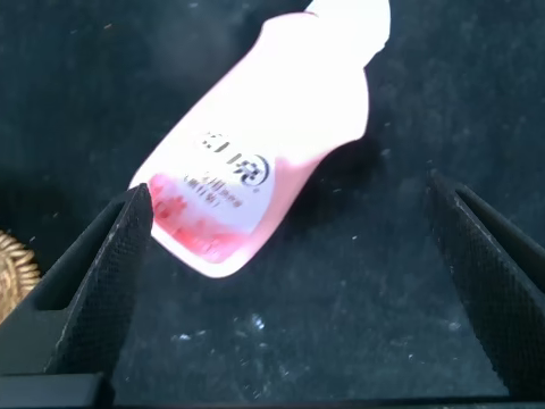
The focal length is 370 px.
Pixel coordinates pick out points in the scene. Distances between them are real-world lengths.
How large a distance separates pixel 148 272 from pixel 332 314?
0.284 feet

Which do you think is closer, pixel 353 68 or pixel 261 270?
pixel 353 68

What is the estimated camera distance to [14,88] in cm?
15.3

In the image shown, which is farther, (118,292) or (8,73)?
(8,73)

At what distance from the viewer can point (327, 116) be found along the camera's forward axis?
12.9cm

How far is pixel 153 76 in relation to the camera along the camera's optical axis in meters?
0.150

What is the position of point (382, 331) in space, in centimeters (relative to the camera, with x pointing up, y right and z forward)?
(-5.8, 5.0, 16.9)

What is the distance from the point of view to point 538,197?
0.155 metres

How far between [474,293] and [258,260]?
0.089 metres

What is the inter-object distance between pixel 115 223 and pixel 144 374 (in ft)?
0.389

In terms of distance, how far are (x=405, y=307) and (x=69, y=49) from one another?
18.3 centimetres

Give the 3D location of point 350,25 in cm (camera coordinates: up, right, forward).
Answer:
(6.0, 2.6, 12.3)

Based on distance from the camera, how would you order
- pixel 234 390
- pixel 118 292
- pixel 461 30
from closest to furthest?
pixel 118 292 → pixel 461 30 → pixel 234 390

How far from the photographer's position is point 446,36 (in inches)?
5.67

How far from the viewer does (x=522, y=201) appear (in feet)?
0.509

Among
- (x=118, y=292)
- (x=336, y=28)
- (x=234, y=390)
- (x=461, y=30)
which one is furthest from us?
(x=234, y=390)

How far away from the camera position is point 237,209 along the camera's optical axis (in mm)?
133

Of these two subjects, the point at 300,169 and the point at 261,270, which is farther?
the point at 261,270

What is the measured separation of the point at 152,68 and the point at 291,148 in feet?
0.230

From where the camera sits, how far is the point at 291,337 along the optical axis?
0.172 metres

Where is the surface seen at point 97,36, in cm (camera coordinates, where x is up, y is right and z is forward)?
(7.0, -7.3, 14.8)

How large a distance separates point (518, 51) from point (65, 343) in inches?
6.93

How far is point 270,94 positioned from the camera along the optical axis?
0.124 metres
